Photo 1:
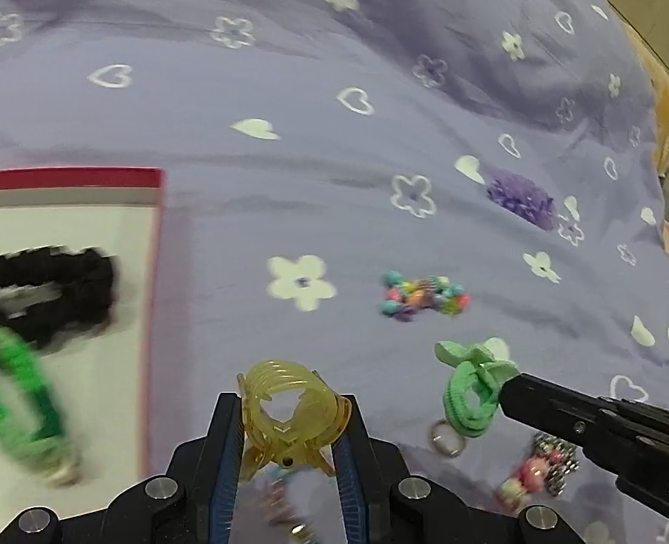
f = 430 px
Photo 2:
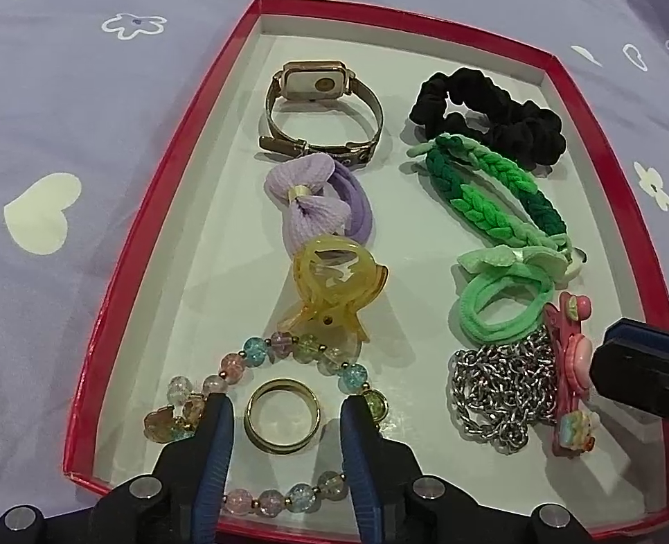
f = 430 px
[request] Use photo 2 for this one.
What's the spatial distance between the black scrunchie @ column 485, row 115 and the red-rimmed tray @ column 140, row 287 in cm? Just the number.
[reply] 19.1
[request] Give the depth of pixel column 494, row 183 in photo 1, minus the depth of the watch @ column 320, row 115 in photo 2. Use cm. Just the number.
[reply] 21.5
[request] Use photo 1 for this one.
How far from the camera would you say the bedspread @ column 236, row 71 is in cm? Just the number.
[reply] 37.4
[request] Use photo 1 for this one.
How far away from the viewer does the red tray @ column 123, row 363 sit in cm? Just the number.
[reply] 18.6
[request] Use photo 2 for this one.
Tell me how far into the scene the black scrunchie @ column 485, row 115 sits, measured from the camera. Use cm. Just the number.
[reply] 21.2
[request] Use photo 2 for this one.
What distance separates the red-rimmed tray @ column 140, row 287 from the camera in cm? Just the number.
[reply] 13.1
